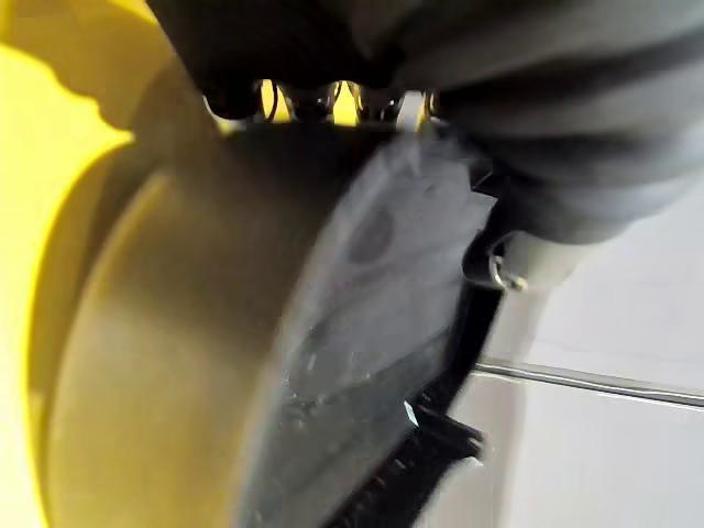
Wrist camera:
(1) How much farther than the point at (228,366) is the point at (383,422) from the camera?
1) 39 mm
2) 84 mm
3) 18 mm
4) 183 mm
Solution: 1)
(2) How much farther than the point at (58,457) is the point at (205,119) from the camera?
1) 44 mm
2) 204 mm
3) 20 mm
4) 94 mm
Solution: 3)
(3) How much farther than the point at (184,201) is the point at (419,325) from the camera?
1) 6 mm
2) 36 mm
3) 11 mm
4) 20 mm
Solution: 2)
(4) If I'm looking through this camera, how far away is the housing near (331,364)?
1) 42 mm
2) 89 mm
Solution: 2)
